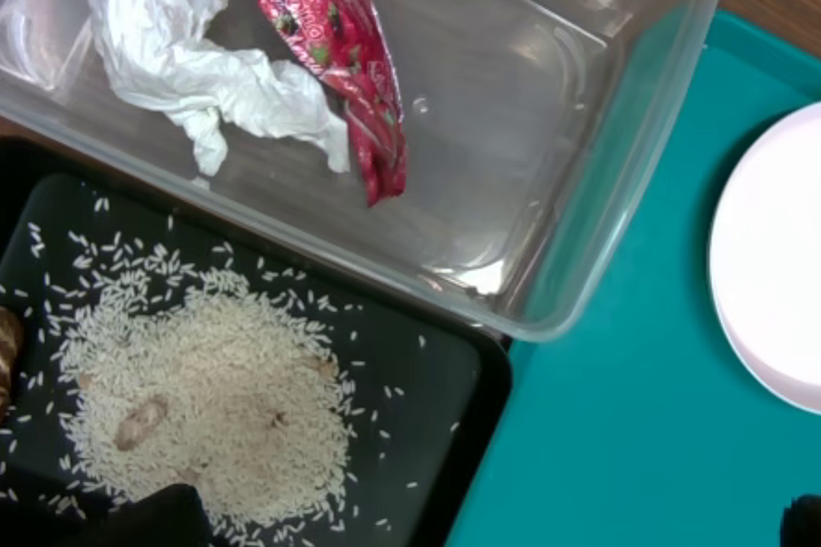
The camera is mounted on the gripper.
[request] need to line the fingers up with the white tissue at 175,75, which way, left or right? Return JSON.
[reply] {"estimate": "left"}
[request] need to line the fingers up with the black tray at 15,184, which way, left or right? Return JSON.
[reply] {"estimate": "left"}
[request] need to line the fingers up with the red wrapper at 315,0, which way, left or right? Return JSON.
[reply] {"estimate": "left"}
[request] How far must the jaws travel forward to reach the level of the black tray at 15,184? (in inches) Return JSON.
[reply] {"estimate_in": 8.5}
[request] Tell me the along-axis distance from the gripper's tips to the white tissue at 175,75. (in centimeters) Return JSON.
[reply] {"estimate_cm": 21.1}
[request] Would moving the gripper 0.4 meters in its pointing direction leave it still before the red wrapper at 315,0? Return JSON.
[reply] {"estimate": false}
